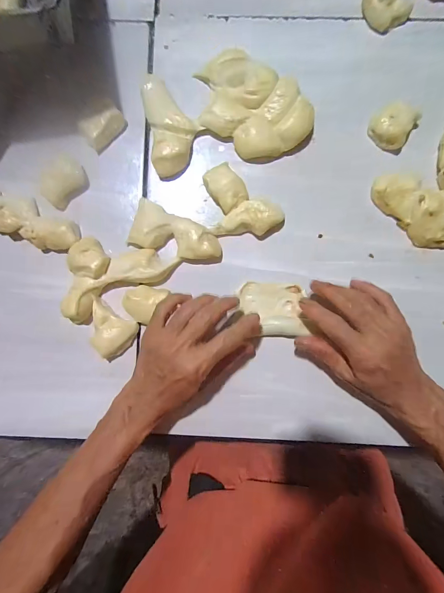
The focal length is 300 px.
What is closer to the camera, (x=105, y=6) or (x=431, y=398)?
(x=431, y=398)

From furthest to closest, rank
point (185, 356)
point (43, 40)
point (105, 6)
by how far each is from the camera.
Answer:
point (105, 6) > point (43, 40) > point (185, 356)

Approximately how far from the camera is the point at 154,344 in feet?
0.94

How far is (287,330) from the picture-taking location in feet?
1.08

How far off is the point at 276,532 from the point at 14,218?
421 millimetres

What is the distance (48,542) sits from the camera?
25.5cm

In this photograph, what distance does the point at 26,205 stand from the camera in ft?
1.13

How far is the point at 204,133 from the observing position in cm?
34.4

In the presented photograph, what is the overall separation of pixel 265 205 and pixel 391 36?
284 millimetres

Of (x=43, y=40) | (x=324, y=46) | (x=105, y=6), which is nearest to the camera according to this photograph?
(x=43, y=40)

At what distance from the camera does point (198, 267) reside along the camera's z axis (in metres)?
0.53

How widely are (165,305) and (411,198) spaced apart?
0.964ft

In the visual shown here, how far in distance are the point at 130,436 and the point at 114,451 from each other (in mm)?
18

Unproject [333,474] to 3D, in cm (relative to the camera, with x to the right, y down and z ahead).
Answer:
(13.2, 21.1, 35.0)

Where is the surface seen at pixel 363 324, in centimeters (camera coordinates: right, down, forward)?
(13.2, 2.6, 27.5)

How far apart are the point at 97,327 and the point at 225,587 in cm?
26.0

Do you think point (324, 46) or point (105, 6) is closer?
point (105, 6)

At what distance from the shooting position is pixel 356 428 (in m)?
0.36

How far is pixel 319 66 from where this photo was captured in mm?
412

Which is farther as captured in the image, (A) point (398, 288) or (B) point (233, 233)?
(A) point (398, 288)

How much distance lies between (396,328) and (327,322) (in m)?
0.07

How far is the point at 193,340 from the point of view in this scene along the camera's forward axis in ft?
0.90

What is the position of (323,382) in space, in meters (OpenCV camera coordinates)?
(0.133, 0.113, 0.386)
